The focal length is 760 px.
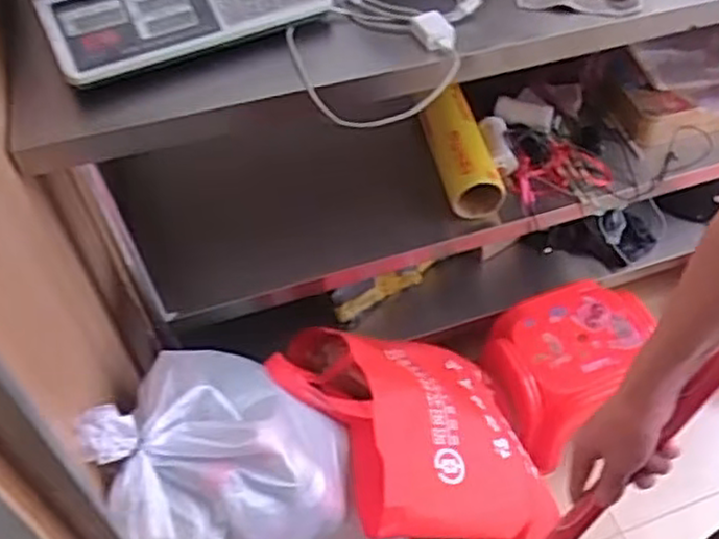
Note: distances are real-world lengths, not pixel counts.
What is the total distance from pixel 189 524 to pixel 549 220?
713mm

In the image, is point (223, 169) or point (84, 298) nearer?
point (84, 298)

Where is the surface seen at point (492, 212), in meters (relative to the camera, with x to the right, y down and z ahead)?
(0.218, -0.094, 1.219)

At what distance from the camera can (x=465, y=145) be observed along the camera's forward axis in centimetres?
119.6

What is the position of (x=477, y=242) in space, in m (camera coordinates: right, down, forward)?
(0.194, -0.045, 1.226)

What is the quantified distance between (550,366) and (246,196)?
63.2 cm

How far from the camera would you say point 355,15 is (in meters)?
0.934

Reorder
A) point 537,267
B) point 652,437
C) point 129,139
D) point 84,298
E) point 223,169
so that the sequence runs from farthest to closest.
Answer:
point 537,267
point 223,169
point 84,298
point 129,139
point 652,437

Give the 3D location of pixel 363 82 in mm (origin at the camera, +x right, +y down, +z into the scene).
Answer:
(6, -216, 862)

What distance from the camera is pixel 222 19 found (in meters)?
0.888

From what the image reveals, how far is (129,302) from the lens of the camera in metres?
1.117

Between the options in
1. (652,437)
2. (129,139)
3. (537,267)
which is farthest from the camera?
(537,267)

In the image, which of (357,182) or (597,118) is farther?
(357,182)

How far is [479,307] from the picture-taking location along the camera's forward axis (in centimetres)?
154.0

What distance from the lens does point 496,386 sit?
1316 millimetres

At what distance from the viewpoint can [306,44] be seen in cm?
91.8

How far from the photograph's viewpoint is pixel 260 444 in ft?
3.057

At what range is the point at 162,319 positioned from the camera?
1.157m

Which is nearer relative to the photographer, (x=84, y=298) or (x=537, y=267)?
(x=84, y=298)

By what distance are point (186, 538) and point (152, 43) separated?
0.555m

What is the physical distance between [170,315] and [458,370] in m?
0.479

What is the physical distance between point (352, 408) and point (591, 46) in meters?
0.602

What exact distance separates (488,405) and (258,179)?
0.574 meters
